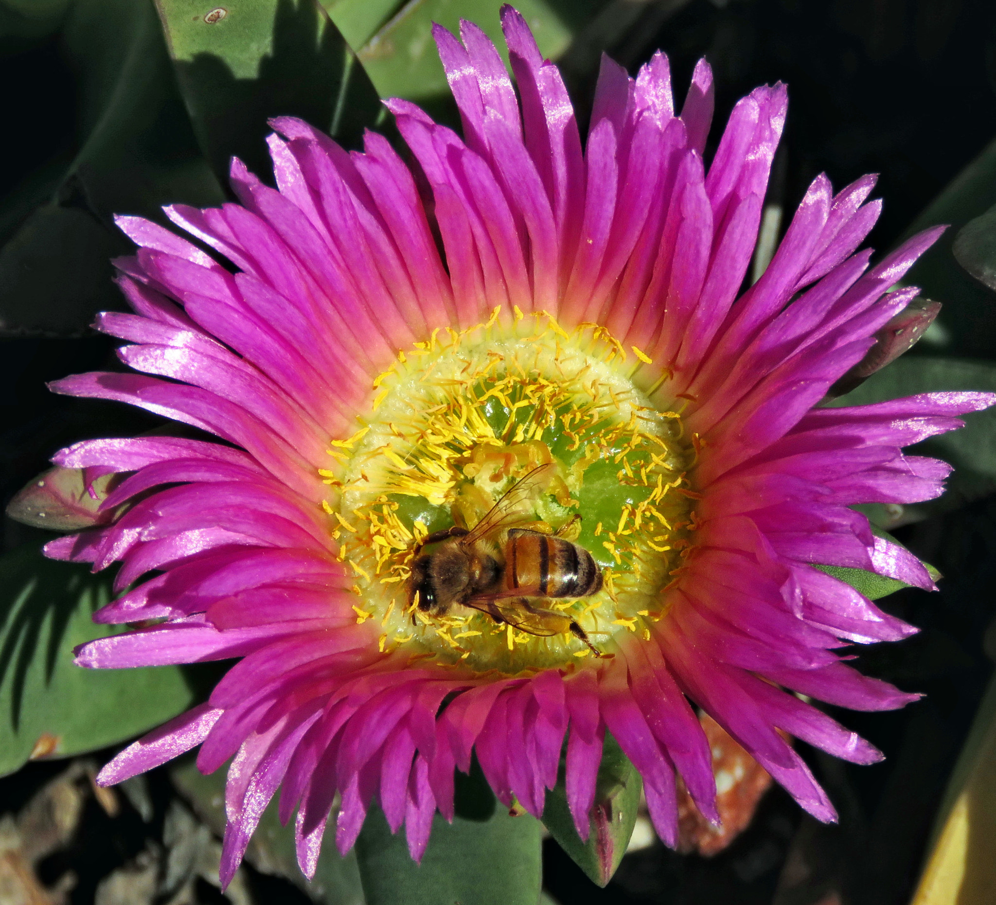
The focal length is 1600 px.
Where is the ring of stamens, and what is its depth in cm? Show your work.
Pixel: (491, 447)
Edge pixels: (329, 516), (694, 450)
Size in the image = √((694 − 329)² + (516 − 450)²) = 371 px
True size ≈ 2.8 cm
Distance from the camera = focal length × true size / size in the image = 1600 × 2.8 / 371 = 12.1 cm
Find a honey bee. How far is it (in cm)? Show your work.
Pixel: (506, 569)
Edge pixels: (412, 562), (599, 573)
Size in the image = √((599 − 412)² + (573 − 562)²) = 187 px
True size ≈ 1.3 cm
Distance from the camera = focal length × true size / size in the image = 1600 × 1.3 / 187 = 11.1 cm
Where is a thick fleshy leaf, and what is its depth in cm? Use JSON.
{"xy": [600, 816], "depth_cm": 9.9}
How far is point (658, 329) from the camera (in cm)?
11.7
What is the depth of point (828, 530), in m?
0.10
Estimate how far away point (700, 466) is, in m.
0.12
